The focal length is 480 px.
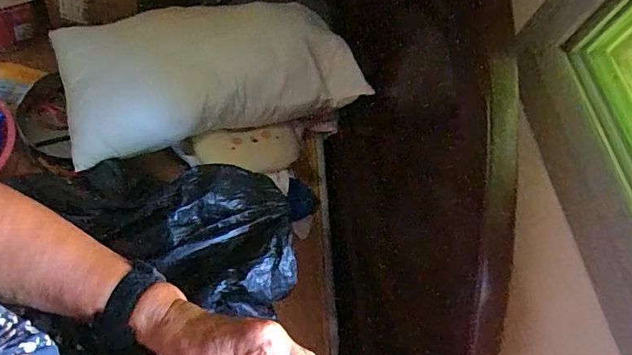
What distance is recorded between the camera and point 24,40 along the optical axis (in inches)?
41.94

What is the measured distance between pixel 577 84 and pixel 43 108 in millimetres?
1043

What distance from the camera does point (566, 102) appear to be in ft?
2.47

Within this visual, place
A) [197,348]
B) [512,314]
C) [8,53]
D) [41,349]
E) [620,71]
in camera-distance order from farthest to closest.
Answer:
[8,53]
[512,314]
[620,71]
[197,348]
[41,349]

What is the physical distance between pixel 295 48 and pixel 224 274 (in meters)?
0.56

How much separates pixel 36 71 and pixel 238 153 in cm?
56.1

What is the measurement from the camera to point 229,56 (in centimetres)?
100.3

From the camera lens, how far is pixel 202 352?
33.3 centimetres

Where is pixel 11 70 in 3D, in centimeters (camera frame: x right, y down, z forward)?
(-75.0, -26.6, 109.2)

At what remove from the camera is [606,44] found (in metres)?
0.72

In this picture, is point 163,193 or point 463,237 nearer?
point 163,193

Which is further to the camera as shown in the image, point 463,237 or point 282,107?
point 463,237

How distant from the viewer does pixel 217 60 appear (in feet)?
3.29

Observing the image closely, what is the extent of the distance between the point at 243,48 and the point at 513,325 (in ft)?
2.43

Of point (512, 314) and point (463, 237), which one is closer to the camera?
point (512, 314)

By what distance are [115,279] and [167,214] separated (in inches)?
12.06

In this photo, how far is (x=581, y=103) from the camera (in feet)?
2.43

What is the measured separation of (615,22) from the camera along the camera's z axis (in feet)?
2.23

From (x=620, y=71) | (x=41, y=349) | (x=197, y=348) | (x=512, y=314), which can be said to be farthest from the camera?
(x=512, y=314)

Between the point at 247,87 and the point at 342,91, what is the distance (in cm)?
21.9

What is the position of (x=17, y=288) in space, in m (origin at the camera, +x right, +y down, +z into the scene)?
(-0.238, 0.089, 0.354)

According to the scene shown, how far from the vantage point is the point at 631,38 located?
28.05 inches

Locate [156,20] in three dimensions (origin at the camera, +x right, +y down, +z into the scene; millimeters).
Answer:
(-359, -353, 1046)
